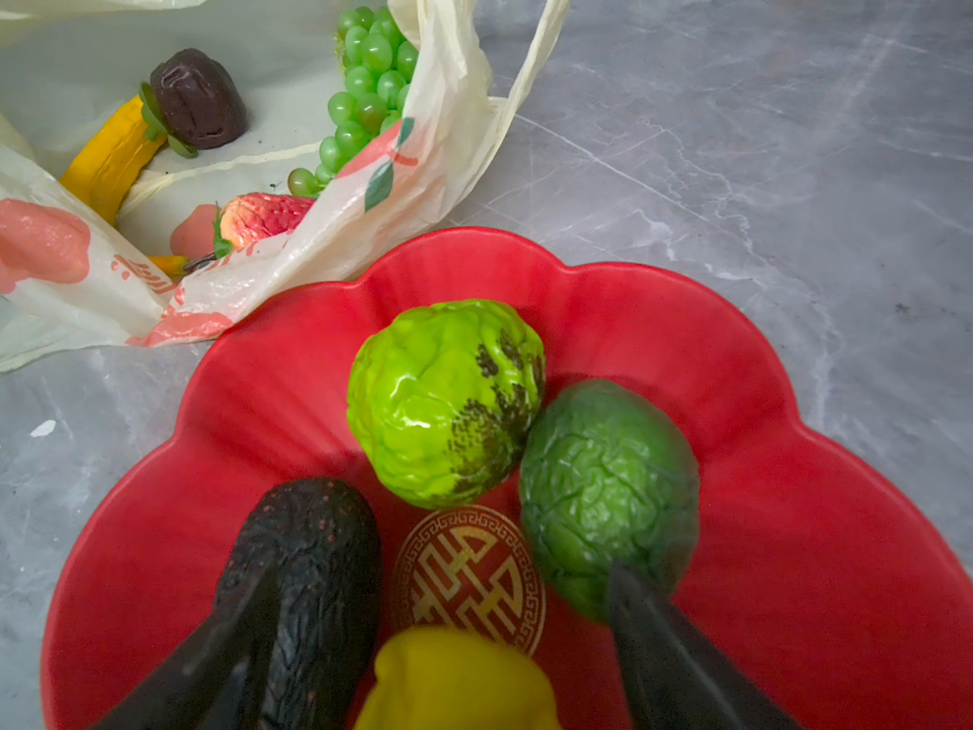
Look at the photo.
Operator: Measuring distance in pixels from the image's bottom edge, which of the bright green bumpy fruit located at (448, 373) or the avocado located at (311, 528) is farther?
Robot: The bright green bumpy fruit.
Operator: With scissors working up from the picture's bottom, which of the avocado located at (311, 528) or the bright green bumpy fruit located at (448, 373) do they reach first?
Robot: The avocado.
